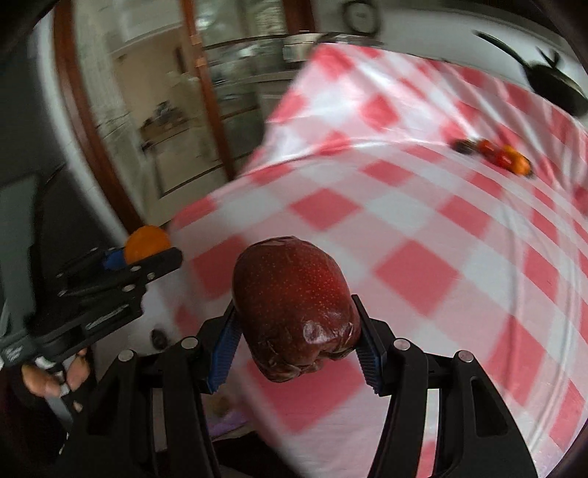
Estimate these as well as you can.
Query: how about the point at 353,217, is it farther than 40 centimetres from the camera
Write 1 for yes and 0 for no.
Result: 0
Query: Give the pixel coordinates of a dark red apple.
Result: 294,305
